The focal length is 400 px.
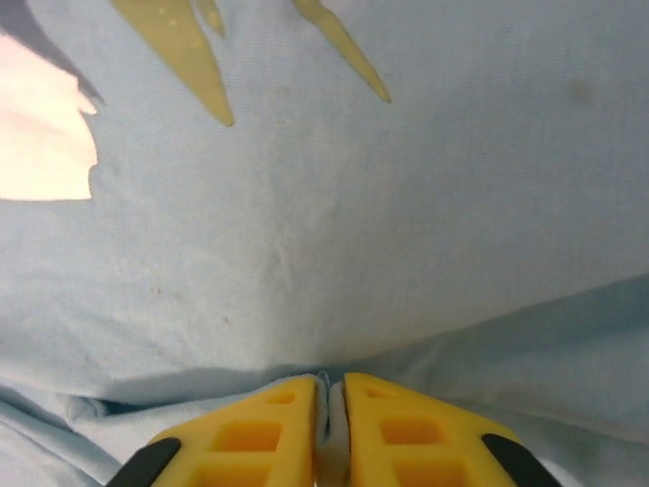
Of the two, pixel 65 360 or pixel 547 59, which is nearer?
pixel 547 59

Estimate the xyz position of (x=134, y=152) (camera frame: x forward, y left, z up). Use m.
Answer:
(0.096, 0.047, 0.022)

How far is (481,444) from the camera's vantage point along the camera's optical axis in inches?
2.39

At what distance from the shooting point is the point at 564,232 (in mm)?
80

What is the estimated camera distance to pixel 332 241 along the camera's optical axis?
91 mm

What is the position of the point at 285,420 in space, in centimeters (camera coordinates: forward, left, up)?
(7.0, 0.7, -3.1)

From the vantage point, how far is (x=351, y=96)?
0.079 metres

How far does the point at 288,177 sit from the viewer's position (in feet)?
0.289

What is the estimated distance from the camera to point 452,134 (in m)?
0.078

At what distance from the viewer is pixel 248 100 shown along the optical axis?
8.4 cm

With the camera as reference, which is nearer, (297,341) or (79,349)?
(297,341)

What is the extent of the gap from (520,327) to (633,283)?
0.076ft

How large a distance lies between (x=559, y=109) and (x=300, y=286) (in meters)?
0.065

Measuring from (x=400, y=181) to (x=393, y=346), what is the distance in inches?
1.58

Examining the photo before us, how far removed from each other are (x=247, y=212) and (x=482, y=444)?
0.066 meters

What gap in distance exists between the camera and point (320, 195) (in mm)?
88

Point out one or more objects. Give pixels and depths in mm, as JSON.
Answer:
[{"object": "blue cloth", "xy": [335, 254], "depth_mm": 92}]

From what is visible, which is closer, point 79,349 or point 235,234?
point 235,234
